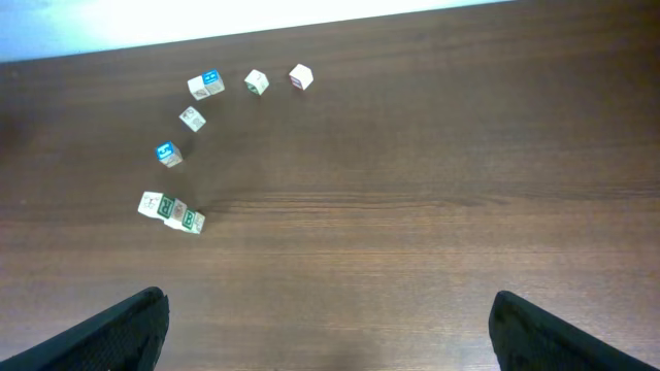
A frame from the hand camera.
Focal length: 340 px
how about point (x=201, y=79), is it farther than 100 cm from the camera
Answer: nope
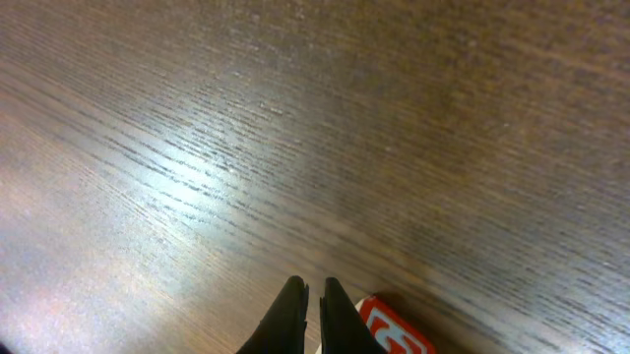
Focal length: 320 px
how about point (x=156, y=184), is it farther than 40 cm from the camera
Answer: nope
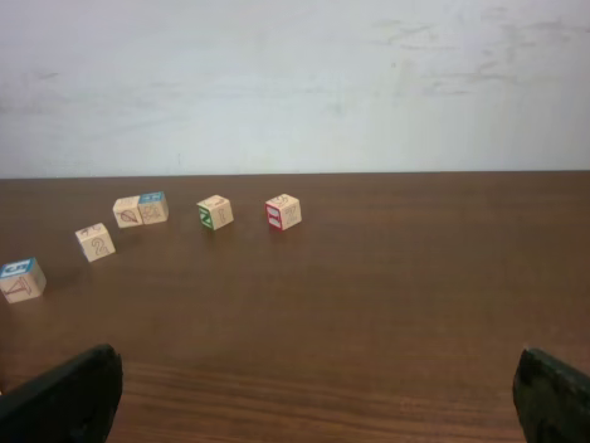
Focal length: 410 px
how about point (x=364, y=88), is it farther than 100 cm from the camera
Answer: nope
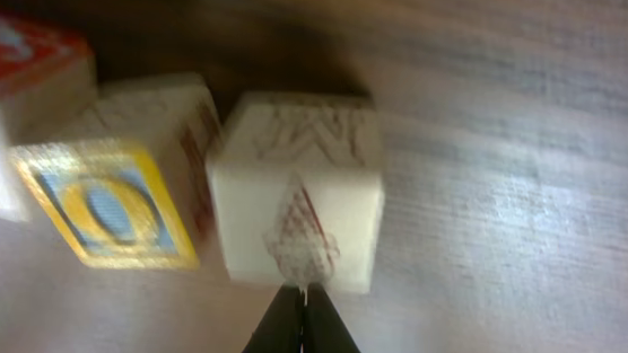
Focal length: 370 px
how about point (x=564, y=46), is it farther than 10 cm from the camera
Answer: nope
